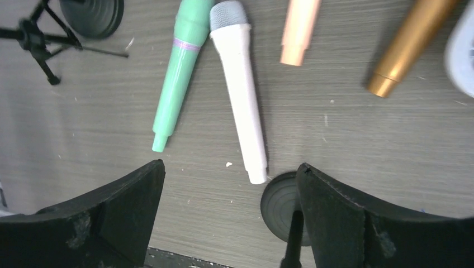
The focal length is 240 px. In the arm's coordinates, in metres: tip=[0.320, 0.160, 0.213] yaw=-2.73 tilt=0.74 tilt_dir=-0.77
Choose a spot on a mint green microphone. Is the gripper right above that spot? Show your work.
Mint green microphone: at (192, 25)
Where the gripper would land: (277, 123)
Error right in the picture ≈ -0.100 m
Error up in the picture ≈ 0.122 m
Picture right, in the arm's axes = (cos(yaw), sin(yaw)) = (cos(-2.73), sin(-2.73)) = (-0.916, -0.400)
Picture up, in the arm's axes = (-sin(yaw), cos(yaw)) = (0.400, -0.916)
Move = error right × picture right + error up × picture up = -0.100 × (-0.916, -0.400) + 0.122 × (0.400, -0.916) = (0.140, -0.072) m
Target = tip + move = (0.320, 0.160) + (0.140, -0.072) = (0.460, 0.088) m
Length of the move = √(0.140² + (-0.072)²) = 0.157 m
Lined up (within 0.02 m)? 0.157 ≥ 0.02, so no
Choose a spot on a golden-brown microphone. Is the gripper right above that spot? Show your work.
Golden-brown microphone: at (425, 19)
Where the gripper would land: (277, 123)
Error right in the picture ≈ 0.144 m
Error up in the picture ≈ 0.113 m
Picture right, in the arm's axes = (cos(yaw), sin(yaw)) = (cos(-2.73), sin(-2.73)) = (-0.916, -0.400)
Picture up, in the arm's axes = (-sin(yaw), cos(yaw)) = (0.400, -0.916)
Move = error right × picture right + error up × picture up = 0.144 × (-0.916, -0.400) + 0.113 × (0.400, -0.916) = (-0.087, -0.161) m
Target = tip + move = (0.320, 0.160) + (-0.087, -0.161) = (0.233, -0.001) m
Length of the move = √((-0.087)² + (-0.161)²) = 0.183 m
Lined up (within 0.02 m)? 0.183 ≥ 0.02, so no
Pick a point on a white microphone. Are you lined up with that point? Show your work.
White microphone: at (229, 25)
Where the gripper would land: (277, 123)
Error right in the picture ≈ -0.050 m
Error up in the picture ≈ 0.117 m
Picture right, in the arm's axes = (cos(yaw), sin(yaw)) = (cos(-2.73), sin(-2.73)) = (-0.916, -0.400)
Picture up, in the arm's axes = (-sin(yaw), cos(yaw)) = (0.400, -0.916)
Move = error right × picture right + error up × picture up = -0.050 × (-0.916, -0.400) + 0.117 × (0.400, -0.916) = (0.093, -0.087) m
Target = tip + move = (0.320, 0.160) + (0.093, -0.087) = (0.413, 0.073) m
Length of the move = √(0.093² + (-0.087)²) = 0.127 m
Lined up (within 0.02 m)? 0.127 ≥ 0.02, so no
